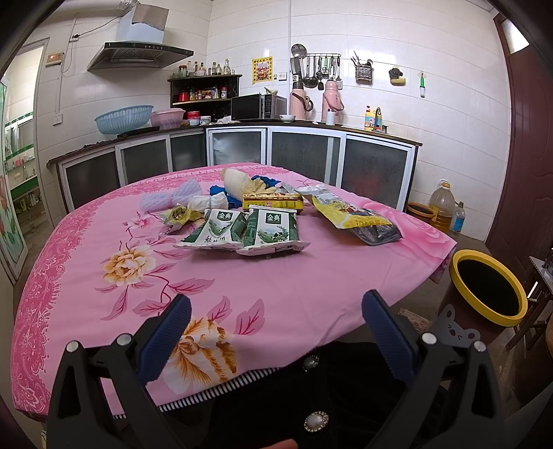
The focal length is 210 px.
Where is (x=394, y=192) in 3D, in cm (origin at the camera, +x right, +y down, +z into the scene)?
(82.0, -29.6, 130.2)

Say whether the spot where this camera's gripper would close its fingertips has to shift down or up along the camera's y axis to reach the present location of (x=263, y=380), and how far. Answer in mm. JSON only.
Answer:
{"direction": "down", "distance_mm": 96}

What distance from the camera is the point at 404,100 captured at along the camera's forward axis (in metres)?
1.32

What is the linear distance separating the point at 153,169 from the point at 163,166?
101mm

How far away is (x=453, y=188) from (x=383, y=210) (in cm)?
171.8

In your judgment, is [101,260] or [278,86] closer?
[101,260]

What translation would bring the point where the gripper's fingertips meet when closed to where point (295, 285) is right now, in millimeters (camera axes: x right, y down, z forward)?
(22, 23, 110)

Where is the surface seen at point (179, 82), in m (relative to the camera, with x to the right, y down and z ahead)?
(-1.082, -1.713, 1.737)

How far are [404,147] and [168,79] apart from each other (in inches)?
92.41

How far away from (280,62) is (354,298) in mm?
2294

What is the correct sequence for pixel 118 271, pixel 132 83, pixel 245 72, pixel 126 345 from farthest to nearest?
pixel 245 72, pixel 132 83, pixel 118 271, pixel 126 345

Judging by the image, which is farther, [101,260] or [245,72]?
[245,72]

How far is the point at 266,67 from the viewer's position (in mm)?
1705

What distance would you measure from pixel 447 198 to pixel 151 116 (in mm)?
2649

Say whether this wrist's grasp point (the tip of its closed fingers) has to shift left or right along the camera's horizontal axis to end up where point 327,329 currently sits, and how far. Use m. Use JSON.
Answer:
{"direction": "right", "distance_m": 0.049}

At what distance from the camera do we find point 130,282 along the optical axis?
224 millimetres

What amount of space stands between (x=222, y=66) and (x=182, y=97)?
622 mm

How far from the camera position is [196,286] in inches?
9.01

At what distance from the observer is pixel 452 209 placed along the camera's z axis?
1.36 meters

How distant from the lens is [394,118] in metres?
1.45

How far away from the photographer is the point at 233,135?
165.5cm

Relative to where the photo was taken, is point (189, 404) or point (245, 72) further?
point (245, 72)

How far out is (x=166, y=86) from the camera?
1.64 metres

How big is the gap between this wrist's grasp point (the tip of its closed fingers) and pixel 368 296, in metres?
0.06

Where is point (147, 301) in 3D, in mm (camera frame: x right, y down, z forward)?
(-147, 75, 201)

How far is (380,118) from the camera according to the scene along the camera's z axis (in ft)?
4.81

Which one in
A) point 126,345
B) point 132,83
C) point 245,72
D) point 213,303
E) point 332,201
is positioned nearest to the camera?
point 126,345
